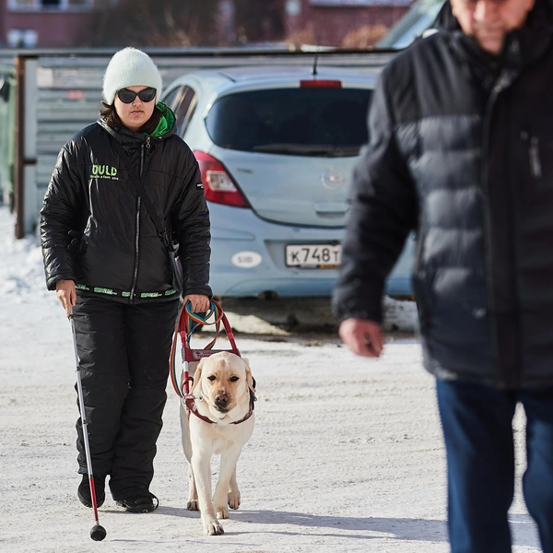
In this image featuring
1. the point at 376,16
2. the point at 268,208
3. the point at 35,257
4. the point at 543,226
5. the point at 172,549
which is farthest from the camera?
the point at 376,16

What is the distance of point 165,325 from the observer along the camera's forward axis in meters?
10.0

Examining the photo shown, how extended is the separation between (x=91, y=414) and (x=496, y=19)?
4.49m

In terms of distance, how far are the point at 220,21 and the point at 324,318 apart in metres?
58.9

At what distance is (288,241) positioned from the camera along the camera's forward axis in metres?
16.3

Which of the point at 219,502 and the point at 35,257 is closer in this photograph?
the point at 219,502

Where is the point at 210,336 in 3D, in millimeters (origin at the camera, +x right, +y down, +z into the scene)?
(-477, 437, 17297)

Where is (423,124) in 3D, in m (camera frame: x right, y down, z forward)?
(0.36, -0.37, 5.88)

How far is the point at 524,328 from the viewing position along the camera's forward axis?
5.62 meters

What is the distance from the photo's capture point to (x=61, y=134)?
82.8 ft

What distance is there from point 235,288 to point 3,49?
28.2 meters

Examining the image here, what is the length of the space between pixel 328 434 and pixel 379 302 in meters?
6.39

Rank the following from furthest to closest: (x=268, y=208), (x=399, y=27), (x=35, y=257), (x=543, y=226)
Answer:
1. (x=399, y=27)
2. (x=35, y=257)
3. (x=268, y=208)
4. (x=543, y=226)

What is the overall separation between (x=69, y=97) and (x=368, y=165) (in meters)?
19.5

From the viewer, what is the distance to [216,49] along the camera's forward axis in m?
29.5

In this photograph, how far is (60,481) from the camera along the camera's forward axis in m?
10.7

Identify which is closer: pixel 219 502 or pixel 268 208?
pixel 219 502

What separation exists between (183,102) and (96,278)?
8.78m

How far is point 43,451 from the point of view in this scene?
11672mm

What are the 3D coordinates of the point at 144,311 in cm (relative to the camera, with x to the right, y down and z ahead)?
(-55, 15, 989)

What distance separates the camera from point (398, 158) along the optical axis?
6043 mm

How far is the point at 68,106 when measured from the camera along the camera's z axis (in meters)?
25.4

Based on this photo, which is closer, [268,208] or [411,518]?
[411,518]
